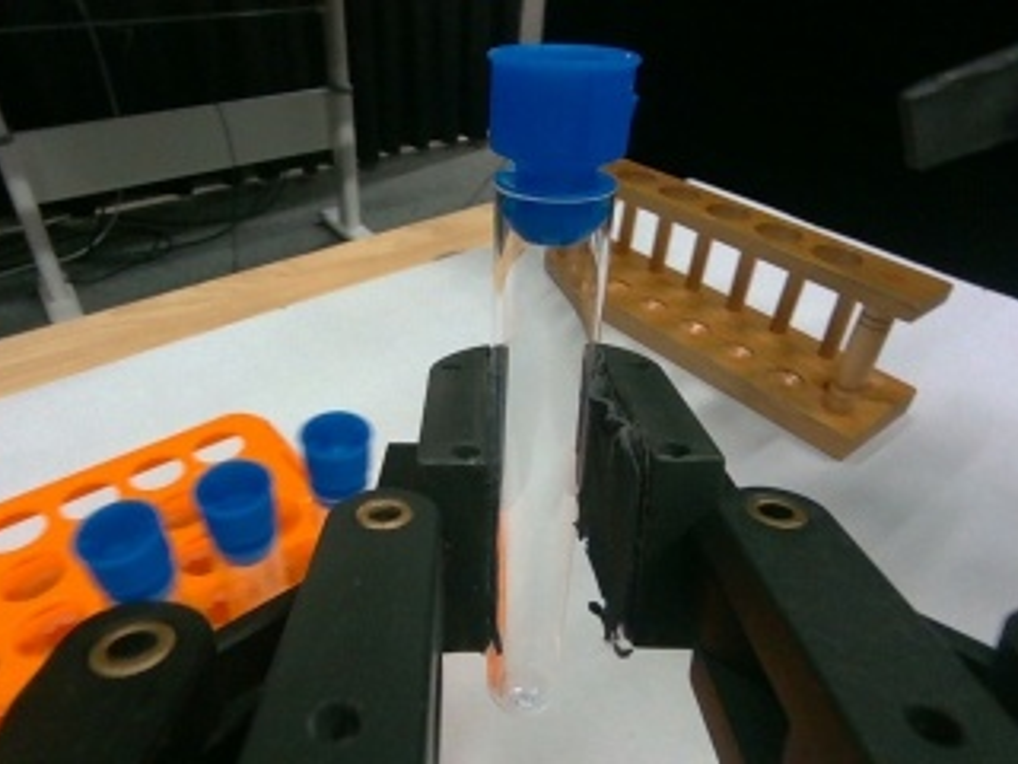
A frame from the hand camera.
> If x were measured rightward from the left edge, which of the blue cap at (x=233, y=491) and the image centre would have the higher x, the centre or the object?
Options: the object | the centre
the centre
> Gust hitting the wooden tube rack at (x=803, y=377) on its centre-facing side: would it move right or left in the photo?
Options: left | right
right
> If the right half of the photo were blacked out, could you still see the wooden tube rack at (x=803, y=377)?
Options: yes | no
no
